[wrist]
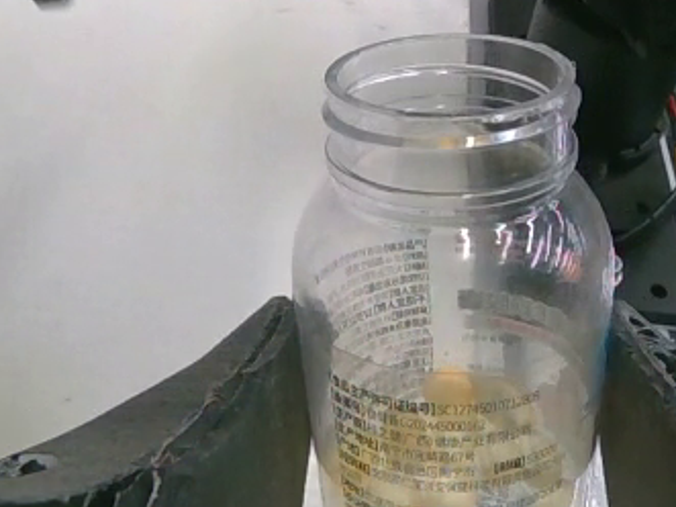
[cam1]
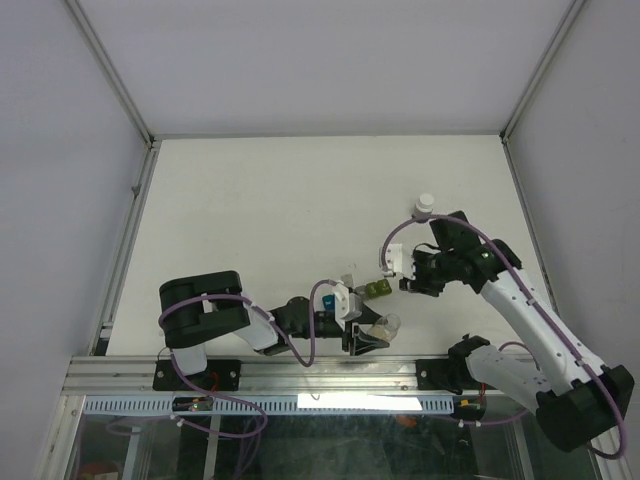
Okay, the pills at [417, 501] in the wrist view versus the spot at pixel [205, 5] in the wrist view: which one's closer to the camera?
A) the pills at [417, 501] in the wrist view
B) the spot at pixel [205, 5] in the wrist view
A
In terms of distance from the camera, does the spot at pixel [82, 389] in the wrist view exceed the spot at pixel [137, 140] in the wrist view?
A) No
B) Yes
A
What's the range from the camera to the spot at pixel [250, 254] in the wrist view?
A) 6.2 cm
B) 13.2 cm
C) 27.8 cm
C
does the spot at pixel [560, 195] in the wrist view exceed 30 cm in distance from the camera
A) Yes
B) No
B
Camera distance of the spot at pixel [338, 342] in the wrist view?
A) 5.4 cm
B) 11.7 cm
B
